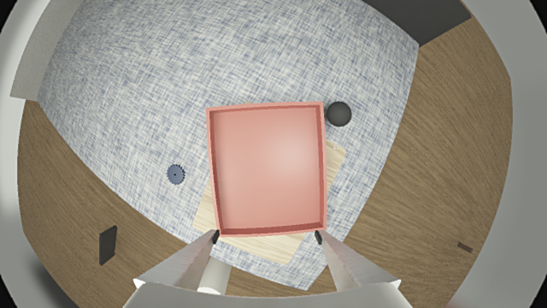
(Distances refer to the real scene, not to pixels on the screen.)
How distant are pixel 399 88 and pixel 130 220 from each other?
77.71 inches

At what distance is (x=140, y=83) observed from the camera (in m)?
0.394

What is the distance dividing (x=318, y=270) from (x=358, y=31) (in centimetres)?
69.8

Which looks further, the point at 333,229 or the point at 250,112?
the point at 333,229

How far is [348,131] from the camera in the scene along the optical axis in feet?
1.408

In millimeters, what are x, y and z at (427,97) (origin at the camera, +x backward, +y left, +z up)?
(-1315, -1509, 556)

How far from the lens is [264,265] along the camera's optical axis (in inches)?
17.15

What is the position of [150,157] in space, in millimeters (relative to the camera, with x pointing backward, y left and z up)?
(-406, 316, -10)

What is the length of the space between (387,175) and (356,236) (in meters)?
0.563

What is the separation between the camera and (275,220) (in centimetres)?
42.7

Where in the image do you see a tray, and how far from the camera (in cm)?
[267, 168], 42.0 cm

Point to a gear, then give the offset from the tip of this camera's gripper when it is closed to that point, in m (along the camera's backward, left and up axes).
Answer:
(176, 177), offset (-0.263, 0.229, 0.008)

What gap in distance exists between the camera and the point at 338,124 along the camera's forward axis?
0.384m

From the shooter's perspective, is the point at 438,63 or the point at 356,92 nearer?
the point at 356,92

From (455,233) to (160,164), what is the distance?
3.044m

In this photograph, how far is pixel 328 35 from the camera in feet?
1.360

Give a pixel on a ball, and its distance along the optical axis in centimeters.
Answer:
(338, 114), 36.9 centimeters

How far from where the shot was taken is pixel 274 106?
0.386 meters

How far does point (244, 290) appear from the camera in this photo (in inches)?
51.49
